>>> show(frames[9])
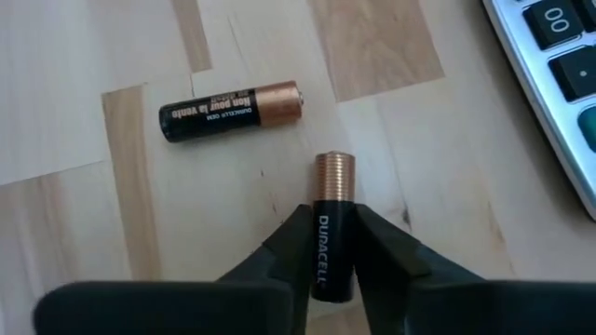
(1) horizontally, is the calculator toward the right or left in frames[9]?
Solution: right
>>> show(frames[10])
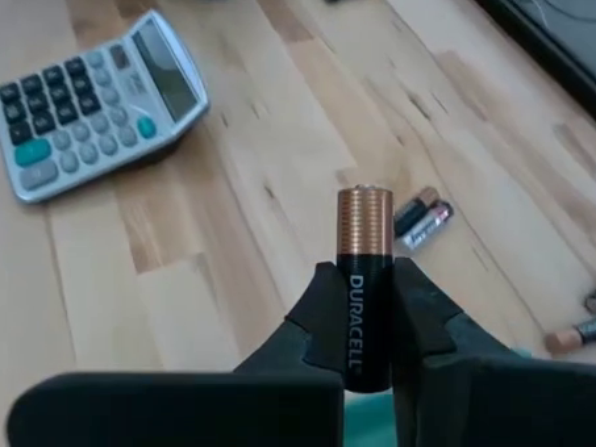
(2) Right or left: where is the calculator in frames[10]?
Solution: left
